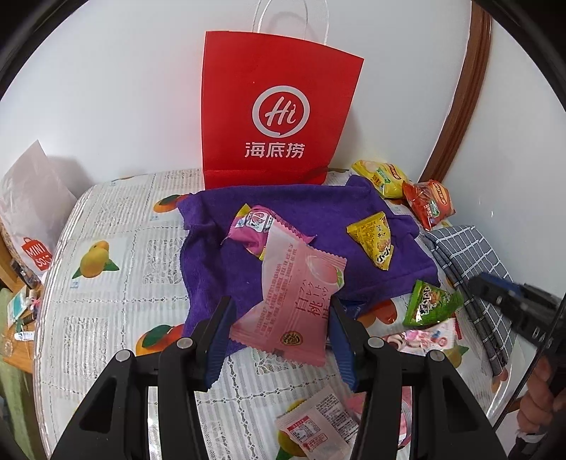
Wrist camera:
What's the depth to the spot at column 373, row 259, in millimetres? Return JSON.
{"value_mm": 300}
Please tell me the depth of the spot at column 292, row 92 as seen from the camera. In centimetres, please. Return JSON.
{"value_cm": 24.4}
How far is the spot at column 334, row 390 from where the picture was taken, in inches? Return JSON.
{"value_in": 7.3}
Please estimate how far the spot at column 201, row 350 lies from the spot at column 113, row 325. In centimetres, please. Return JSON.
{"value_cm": 20.5}
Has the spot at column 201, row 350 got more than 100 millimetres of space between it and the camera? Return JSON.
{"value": false}
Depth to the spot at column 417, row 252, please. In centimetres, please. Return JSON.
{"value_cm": 30.4}
